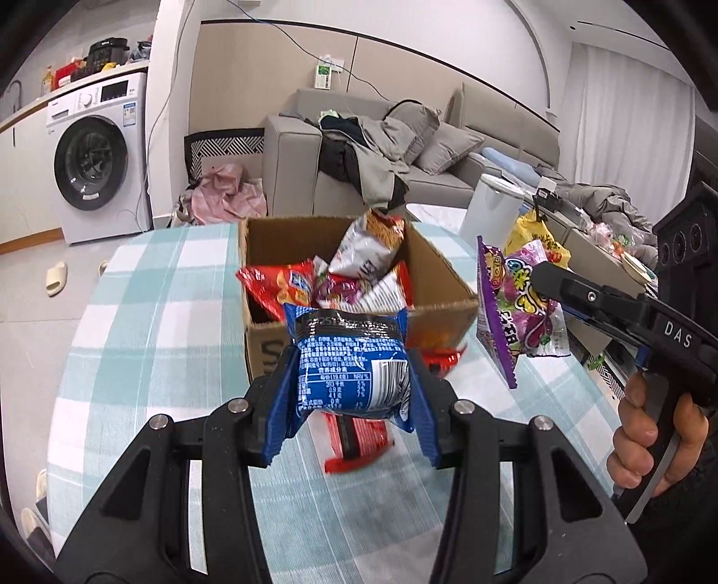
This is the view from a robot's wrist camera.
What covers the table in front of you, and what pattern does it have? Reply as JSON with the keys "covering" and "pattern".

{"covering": "tablecloth", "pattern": "checked"}

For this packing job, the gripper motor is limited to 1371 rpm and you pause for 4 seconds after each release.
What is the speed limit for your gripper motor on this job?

The gripper motor is limited to 1371 rpm.

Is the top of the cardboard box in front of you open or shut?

The top of the cardboard box is open.

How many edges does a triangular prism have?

Nine edges

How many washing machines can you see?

You can see one washing machine.

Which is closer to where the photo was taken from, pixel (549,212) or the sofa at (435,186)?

pixel (549,212)

